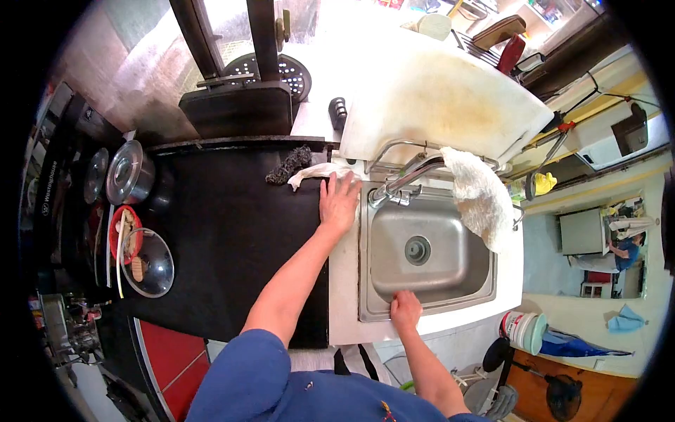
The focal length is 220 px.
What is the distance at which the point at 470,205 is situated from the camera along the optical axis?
30.8cm

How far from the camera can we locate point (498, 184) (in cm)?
24.3

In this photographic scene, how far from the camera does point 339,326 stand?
519 millimetres

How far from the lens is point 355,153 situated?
497 millimetres

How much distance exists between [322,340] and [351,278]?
0.219m

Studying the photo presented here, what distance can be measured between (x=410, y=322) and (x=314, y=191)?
42.8cm

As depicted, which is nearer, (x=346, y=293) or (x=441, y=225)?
(x=346, y=293)

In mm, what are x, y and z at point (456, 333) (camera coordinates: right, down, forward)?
(822, 867, 1357)

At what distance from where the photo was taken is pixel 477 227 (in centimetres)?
30.7

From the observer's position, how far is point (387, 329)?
1.783 ft

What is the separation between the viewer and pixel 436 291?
0.730 meters

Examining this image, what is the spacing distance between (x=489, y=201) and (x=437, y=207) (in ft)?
1.778

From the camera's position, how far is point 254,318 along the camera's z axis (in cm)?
29.1

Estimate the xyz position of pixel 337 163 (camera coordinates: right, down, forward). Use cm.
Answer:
(-3.3, -15.8, 58.4)

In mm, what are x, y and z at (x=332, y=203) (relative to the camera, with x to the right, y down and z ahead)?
(-40, -40, 505)

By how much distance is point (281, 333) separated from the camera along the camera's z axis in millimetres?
275

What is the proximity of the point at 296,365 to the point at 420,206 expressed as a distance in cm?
66.4

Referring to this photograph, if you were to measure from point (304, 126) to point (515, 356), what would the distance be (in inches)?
108.61

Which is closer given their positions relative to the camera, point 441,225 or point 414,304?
point 414,304

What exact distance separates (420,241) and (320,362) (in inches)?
21.48
